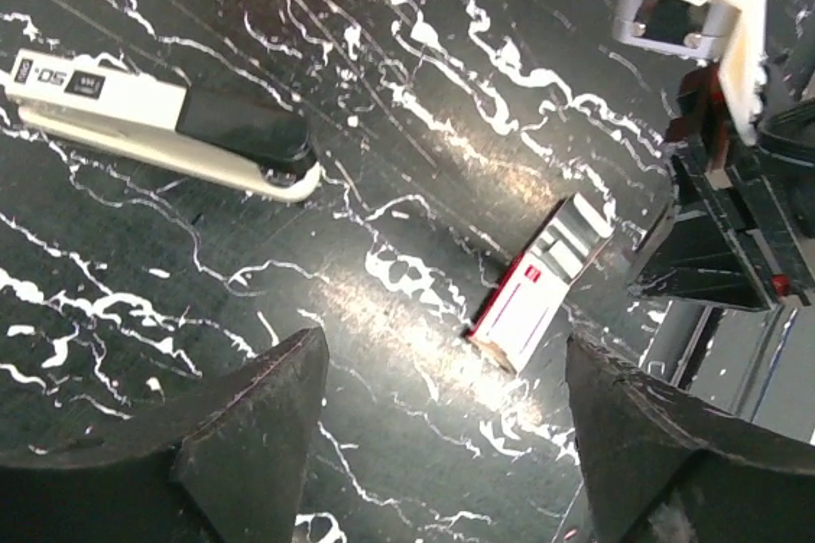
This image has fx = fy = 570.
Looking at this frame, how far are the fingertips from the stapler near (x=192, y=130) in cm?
19.2 cm

